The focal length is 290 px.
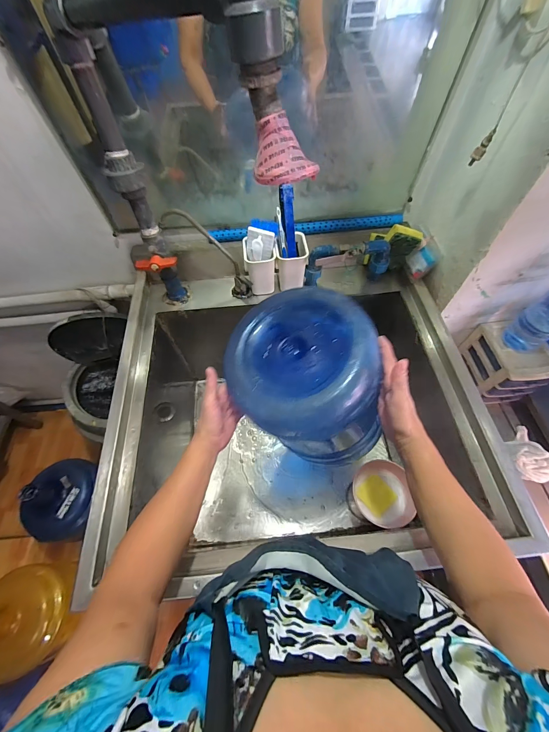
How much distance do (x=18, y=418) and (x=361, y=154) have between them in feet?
5.878

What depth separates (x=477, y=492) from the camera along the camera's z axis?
51.6 cm

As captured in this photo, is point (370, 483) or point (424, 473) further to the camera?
point (370, 483)

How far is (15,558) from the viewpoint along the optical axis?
50.43 inches

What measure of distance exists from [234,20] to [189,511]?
512mm

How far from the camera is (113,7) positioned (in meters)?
0.374

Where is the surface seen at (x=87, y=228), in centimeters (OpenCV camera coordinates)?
(-47.4, -35.0, 73.7)

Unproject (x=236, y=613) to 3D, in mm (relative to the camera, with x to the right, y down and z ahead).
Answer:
(-31, 205, 239)

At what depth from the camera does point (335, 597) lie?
0.256m

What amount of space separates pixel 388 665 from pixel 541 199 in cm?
63.2

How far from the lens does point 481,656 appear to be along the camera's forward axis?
20.7 cm

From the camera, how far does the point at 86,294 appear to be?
2.794 feet

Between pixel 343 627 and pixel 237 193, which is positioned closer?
pixel 343 627

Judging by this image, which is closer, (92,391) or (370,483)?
(370,483)

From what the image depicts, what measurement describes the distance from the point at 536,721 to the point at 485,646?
55mm

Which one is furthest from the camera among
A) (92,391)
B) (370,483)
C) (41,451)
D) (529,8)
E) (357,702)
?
(41,451)

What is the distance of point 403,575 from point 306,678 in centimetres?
13.7

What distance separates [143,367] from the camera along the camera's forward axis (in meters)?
0.650

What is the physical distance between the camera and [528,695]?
183mm

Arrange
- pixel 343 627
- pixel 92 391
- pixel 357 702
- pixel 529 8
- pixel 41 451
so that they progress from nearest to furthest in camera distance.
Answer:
pixel 357 702, pixel 343 627, pixel 529 8, pixel 92 391, pixel 41 451

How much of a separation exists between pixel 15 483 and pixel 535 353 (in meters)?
2.117

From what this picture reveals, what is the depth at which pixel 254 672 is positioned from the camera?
0.192 m

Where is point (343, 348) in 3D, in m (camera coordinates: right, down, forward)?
(0.101, -0.025, 0.424)
